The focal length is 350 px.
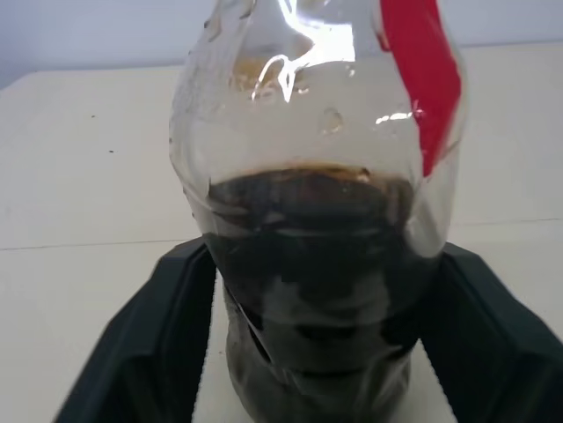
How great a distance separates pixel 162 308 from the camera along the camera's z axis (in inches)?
2.48

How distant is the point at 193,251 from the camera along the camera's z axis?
80mm

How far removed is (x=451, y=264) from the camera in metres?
0.075

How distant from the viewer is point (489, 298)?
65 mm

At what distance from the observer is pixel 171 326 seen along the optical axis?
61mm

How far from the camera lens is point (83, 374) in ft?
0.197

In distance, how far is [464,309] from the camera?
6.8cm

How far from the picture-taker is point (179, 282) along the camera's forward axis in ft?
0.228

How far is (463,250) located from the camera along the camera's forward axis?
0.257ft
